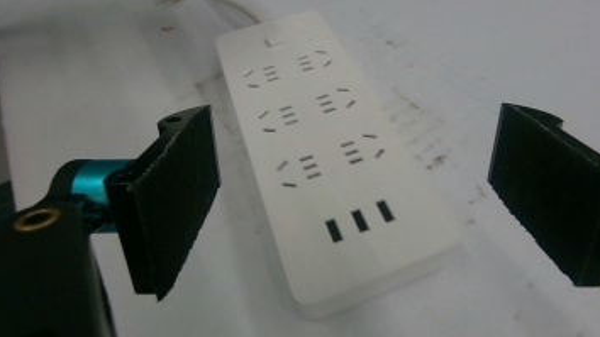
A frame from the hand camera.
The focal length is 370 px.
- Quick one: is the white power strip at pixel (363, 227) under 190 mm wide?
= yes
